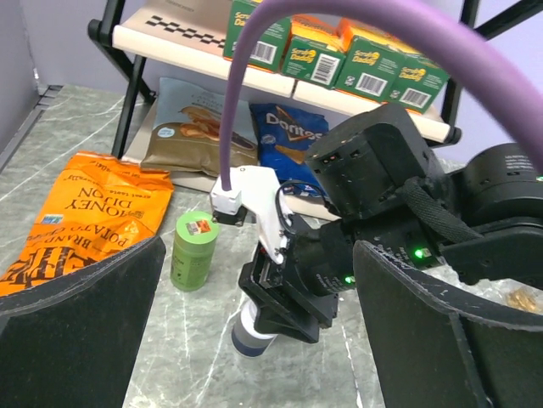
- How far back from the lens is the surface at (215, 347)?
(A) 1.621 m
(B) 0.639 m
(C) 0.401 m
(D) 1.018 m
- (C) 0.401 m
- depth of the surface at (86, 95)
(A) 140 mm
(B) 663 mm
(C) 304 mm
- (B) 663 mm
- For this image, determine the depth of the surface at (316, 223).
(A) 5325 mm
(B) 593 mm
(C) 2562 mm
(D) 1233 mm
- (B) 593 mm
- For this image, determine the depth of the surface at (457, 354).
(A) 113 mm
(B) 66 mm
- (B) 66 mm
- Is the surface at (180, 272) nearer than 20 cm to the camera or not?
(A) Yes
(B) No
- (B) No
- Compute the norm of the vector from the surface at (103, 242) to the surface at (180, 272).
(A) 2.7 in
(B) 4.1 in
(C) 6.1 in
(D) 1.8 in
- (B) 4.1 in
